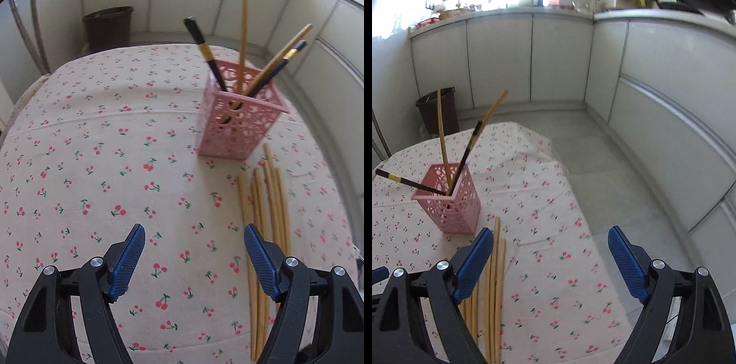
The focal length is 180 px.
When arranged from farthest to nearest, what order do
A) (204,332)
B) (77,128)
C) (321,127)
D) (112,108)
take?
1. (321,127)
2. (112,108)
3. (77,128)
4. (204,332)

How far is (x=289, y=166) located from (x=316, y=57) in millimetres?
827

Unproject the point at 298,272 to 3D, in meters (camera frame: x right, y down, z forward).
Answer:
(0.051, 0.040, 0.058)

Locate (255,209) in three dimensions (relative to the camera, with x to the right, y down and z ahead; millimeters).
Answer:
(89, 33, 199)

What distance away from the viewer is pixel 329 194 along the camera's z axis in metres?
0.225

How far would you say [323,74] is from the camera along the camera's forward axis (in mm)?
514

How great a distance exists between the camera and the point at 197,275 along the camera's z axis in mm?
165

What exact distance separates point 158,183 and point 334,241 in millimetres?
282

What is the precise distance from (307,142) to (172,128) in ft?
0.826

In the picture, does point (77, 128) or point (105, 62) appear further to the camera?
point (105, 62)

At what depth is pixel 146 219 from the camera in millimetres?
185

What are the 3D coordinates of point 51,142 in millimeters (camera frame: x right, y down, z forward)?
(-200, -60, 211)

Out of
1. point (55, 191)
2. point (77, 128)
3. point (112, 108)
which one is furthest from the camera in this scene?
point (112, 108)

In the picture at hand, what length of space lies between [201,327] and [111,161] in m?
0.219

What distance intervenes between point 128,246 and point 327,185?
0.317 m

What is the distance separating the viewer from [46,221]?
0.166 m

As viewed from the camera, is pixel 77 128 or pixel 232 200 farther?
pixel 77 128

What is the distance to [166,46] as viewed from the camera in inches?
13.37

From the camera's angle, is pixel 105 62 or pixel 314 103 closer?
pixel 105 62

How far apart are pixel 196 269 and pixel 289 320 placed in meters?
0.141

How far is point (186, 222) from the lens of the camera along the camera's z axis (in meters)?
0.188

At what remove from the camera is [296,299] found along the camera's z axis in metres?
0.044

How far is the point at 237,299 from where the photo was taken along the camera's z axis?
0.156m
